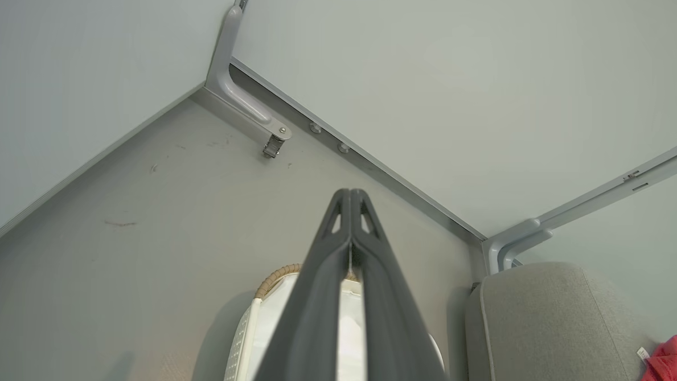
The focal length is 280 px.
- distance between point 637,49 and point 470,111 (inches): 12.1
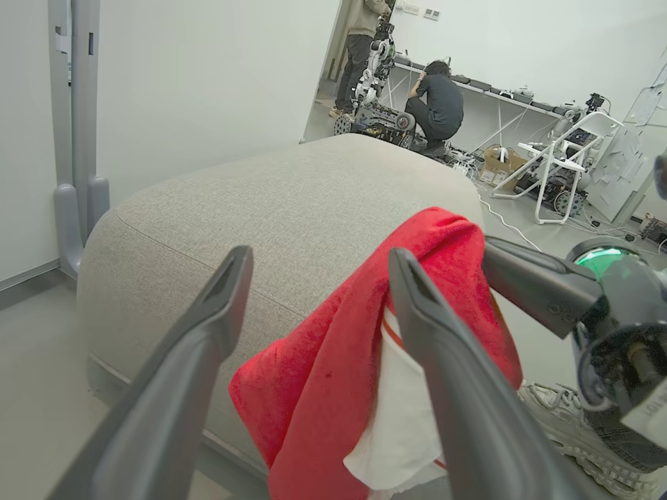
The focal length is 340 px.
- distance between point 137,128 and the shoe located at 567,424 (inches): 41.6
